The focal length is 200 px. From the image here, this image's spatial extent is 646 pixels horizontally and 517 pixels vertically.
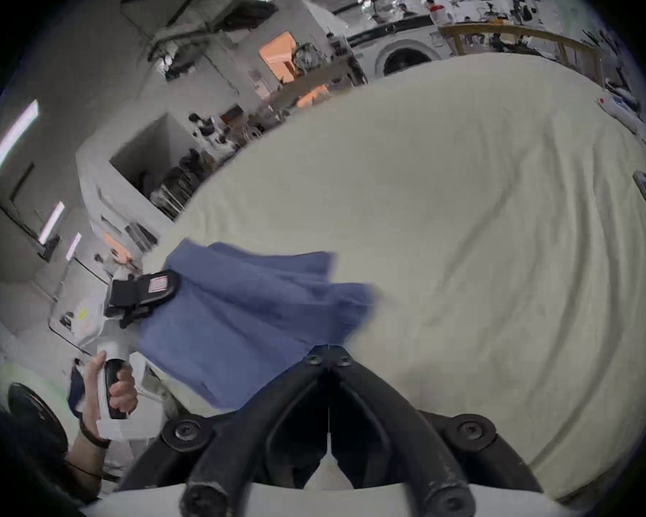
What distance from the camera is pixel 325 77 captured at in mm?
1126

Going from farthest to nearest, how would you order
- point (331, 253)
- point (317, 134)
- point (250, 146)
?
point (250, 146)
point (317, 134)
point (331, 253)

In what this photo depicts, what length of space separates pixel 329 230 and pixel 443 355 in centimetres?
17.3

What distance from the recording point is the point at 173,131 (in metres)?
3.56

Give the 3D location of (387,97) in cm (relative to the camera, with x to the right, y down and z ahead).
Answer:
(16.8, -42.6, 41.7)

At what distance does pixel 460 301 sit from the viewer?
0.12 meters

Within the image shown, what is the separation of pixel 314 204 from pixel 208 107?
20.110ft

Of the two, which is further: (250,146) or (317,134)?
(250,146)

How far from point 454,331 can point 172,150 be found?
21.183ft

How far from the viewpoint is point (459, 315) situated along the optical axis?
0.384 feet

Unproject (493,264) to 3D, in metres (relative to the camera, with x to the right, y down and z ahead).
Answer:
(0.128, 0.005, 0.119)

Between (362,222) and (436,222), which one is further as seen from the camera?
(362,222)

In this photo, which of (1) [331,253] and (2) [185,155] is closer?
(1) [331,253]

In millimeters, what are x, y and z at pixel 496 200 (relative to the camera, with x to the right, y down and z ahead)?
(157, -52, 137)

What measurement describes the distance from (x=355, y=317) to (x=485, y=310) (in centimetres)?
9.5

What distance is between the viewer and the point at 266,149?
68.3cm

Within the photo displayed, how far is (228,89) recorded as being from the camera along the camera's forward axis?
166.35 inches

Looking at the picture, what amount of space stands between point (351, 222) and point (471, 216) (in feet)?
0.41

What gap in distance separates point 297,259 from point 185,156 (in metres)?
5.42

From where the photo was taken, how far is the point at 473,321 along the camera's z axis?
109 mm

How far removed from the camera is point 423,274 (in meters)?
0.15

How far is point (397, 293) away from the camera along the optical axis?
0.15 metres

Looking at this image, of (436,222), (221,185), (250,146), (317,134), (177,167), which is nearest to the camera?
(436,222)
